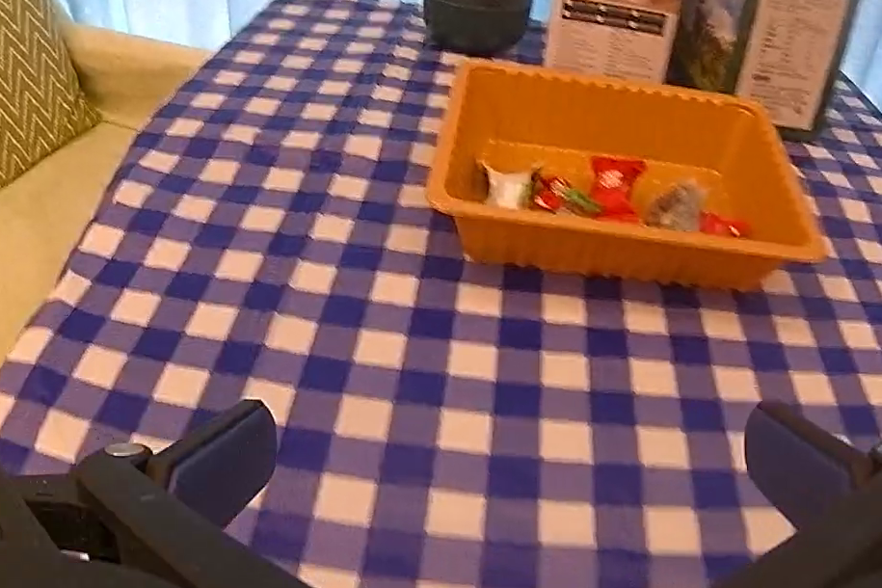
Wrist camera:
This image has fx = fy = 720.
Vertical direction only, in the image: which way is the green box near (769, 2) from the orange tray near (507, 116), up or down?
up
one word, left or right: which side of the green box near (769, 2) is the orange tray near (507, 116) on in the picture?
left
